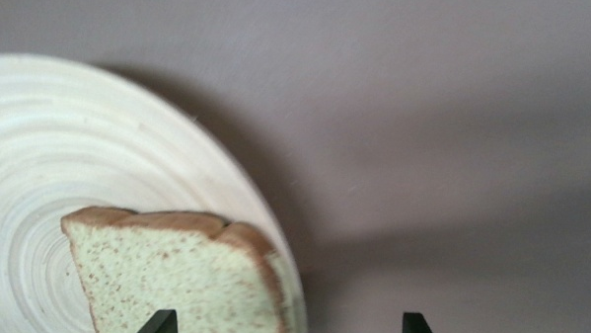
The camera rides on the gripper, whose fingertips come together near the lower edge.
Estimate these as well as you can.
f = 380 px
To line the gripper up with the plate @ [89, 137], it should move 11.4 cm to the left and 7.8 cm up.
Depth-wise, along the approach, the plate lies in front of the fingers by 5.4 cm.
In the end effector's own frame, reaching the bread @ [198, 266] takes a move of 4.7 cm to the left, 1.5 cm up and 2.5 cm forward.
